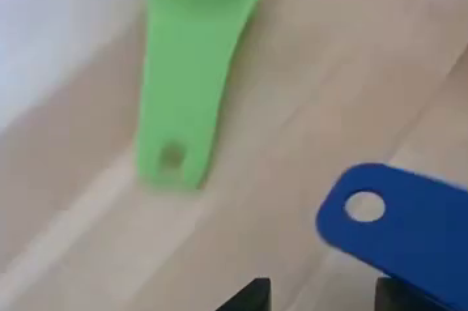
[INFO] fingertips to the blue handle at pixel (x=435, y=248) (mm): 31
